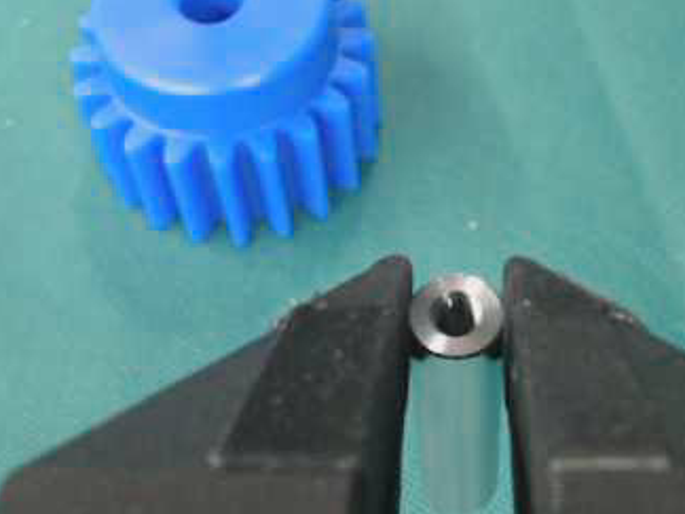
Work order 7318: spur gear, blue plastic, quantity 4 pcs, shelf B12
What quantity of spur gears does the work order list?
4 pcs
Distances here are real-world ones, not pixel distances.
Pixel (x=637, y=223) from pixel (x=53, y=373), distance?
Roughly 128 millimeters in a straight line.
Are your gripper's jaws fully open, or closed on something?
They are closed on a small, round metal part.
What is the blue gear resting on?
A green surface
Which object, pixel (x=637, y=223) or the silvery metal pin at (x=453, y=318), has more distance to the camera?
Pixel (x=637, y=223) is the more distant one.
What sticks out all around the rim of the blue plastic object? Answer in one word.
Teeth
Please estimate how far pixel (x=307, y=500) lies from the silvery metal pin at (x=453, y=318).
Looks like 61 millimeters.
